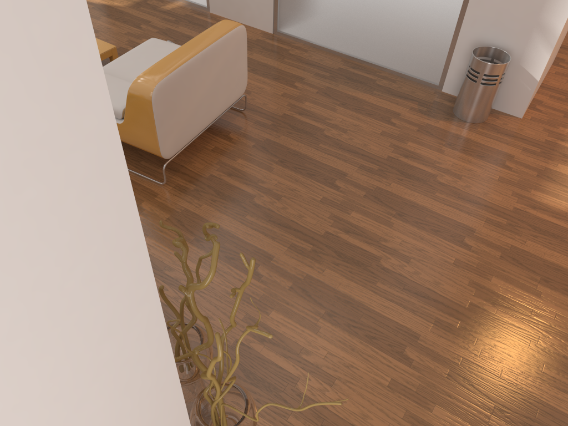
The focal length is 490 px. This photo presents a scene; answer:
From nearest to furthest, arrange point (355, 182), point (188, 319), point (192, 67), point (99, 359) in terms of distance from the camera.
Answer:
1. point (99, 359)
2. point (188, 319)
3. point (192, 67)
4. point (355, 182)

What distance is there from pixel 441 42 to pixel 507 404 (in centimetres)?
252

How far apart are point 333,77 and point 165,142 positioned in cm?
167

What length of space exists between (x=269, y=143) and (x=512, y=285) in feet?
5.42

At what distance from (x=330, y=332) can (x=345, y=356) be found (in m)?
0.13

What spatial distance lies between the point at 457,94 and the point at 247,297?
2.36 m

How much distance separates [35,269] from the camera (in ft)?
1.73

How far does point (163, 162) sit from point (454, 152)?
185 centimetres

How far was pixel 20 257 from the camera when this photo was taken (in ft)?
1.65

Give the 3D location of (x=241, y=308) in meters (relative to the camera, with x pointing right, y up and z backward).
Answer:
(-0.20, -0.44, -2.30)

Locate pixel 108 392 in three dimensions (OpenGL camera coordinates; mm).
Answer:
(-272, -279, -764)

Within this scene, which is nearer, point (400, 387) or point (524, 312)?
point (400, 387)

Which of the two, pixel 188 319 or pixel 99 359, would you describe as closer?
pixel 99 359

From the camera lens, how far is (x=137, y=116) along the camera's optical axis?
2567mm

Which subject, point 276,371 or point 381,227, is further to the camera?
point 381,227

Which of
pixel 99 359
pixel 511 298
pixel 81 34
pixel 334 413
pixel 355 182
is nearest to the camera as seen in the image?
pixel 81 34

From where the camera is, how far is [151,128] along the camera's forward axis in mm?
2573

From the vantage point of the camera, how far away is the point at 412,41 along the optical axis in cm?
365

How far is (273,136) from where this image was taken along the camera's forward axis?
10.7 feet

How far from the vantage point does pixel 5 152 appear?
440 mm

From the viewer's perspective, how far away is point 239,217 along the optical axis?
271 centimetres

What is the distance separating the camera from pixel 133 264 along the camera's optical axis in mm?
676

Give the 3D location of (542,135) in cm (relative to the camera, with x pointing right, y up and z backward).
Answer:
(177, 53, -337)
